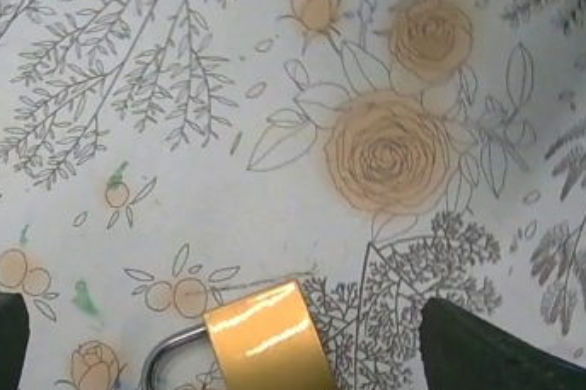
[request] Should the TCP slide left or right to align with the small brass padlock? Return JSON.
[reply] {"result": "right"}
[request] Along the approach vector, what's the offset from the TCP to the small brass padlock, in millimetres? Return JSON.
[reply] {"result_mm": 14}
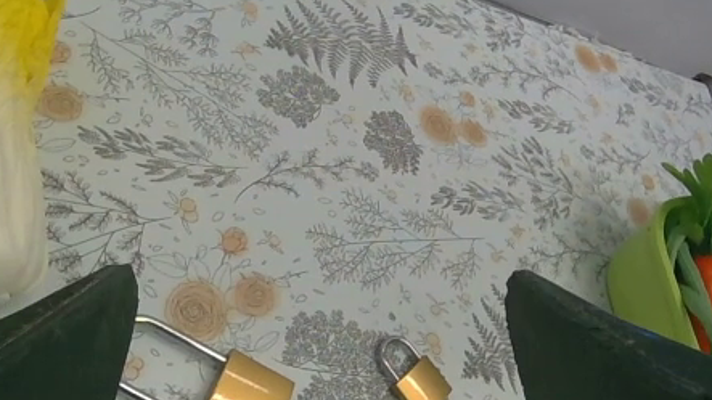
[request] Should the TCP slide left or right to align with the brass padlock at x=425, y=389? Return JSON.
[reply] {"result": "right"}
[request] Along the approach vector, what's the offset from the TCP to the brass padlock at x=425, y=389, in millimetres? Return JSON.
[reply] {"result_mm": 97}
